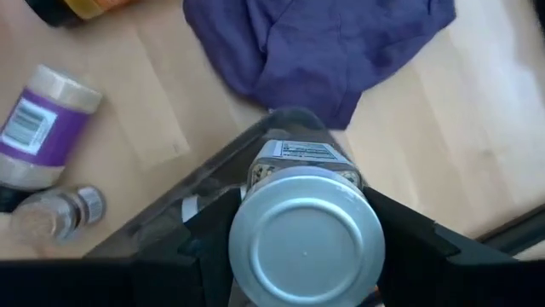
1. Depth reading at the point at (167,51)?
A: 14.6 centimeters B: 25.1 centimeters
B
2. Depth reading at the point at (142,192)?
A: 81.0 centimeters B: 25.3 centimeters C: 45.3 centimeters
B
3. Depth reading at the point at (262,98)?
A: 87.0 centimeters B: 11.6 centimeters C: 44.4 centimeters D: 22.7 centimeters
D
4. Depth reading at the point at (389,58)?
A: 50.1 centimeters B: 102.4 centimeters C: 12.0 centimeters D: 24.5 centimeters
D
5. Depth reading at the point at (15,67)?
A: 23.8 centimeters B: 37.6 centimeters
A
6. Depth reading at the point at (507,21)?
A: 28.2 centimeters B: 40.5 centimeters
A
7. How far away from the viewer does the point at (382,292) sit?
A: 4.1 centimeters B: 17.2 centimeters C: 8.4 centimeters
C
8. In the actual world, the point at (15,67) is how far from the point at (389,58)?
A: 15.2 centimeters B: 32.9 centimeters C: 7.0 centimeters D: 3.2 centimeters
B
